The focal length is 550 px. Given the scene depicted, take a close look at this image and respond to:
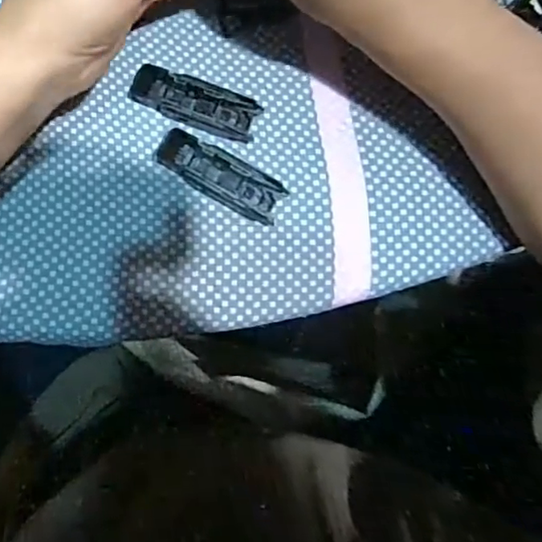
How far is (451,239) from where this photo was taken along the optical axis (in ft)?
1.01

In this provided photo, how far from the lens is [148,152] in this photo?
0.896ft

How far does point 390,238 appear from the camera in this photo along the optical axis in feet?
0.99

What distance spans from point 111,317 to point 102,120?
3.98 inches

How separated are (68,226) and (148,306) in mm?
56

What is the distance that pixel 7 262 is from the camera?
25.9cm

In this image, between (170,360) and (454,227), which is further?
(170,360)

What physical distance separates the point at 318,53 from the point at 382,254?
11.2 cm

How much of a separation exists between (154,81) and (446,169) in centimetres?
16.0

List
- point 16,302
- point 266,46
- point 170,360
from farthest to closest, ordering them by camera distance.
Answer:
point 170,360, point 266,46, point 16,302

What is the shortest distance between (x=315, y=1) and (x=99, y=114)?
4.83 inches

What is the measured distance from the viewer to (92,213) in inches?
10.50

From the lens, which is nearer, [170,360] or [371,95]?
[371,95]

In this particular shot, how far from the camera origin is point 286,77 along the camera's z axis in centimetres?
29.1

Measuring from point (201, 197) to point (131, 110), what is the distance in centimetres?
6.0

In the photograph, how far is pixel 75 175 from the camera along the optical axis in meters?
0.27

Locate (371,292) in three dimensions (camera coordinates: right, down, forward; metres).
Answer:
(0.048, 0.007, 0.302)

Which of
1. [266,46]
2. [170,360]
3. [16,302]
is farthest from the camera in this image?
[170,360]

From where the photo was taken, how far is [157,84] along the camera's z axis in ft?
0.90

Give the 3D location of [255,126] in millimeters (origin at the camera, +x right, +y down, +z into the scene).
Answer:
(-8, -77, 287)

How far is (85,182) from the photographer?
26.6 centimetres

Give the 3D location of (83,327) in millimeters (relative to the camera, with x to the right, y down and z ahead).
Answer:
(-92, 27, 267)

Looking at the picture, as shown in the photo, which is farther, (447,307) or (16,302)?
(447,307)
